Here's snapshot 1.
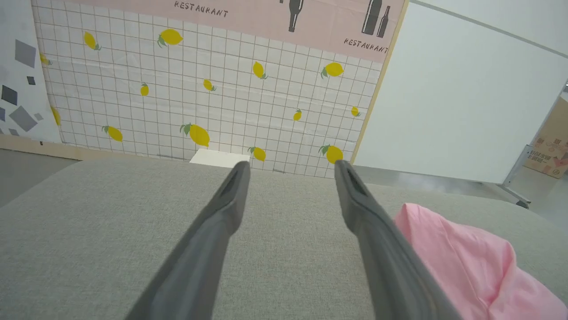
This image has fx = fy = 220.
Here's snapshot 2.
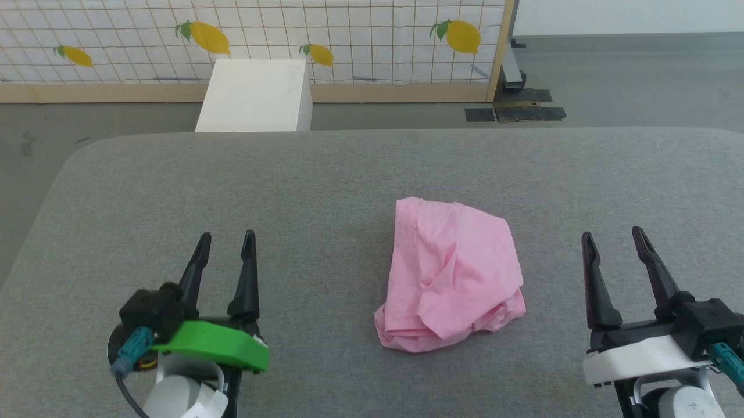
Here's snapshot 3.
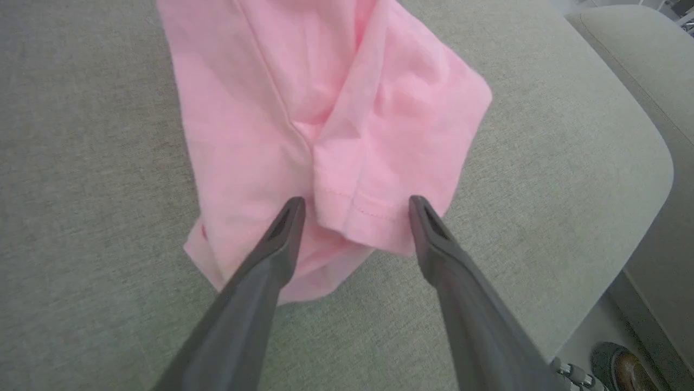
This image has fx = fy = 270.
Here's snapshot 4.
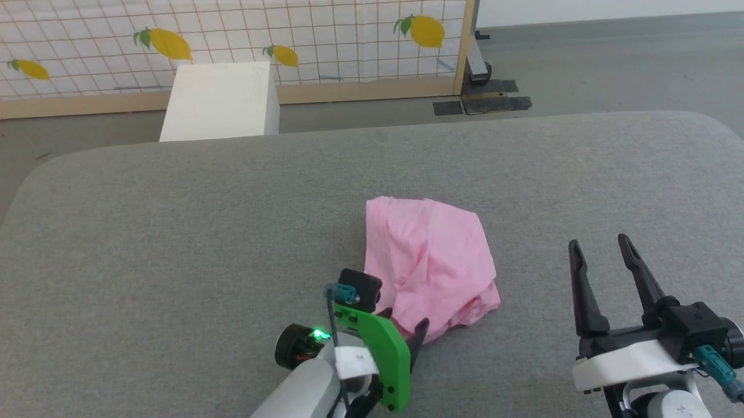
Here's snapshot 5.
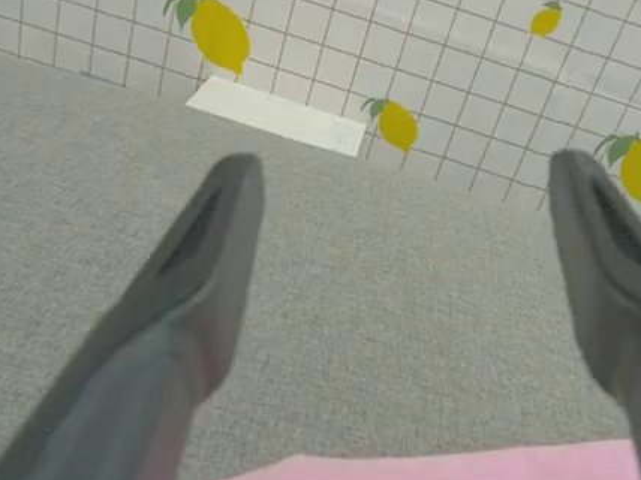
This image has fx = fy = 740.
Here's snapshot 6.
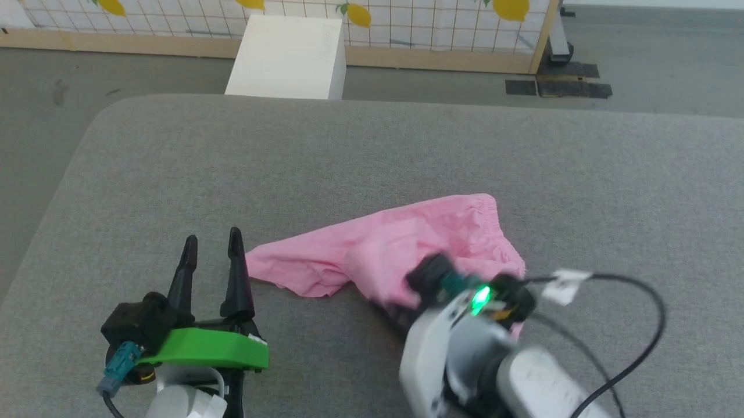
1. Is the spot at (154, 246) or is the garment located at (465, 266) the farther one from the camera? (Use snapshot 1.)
The spot at (154, 246) lies farther out.
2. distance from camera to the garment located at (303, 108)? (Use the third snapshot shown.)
Roughly 0.113 m from the viewpoint.
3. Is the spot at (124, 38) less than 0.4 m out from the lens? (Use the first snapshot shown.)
Nope
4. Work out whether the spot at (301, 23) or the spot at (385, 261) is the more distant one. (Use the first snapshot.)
The spot at (301, 23), by depth.
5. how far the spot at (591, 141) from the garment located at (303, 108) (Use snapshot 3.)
Around 0.303 m, point to point.
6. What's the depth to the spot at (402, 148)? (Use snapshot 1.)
Around 1.152 m.
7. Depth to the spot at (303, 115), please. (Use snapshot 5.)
Depth: 0.939 m.
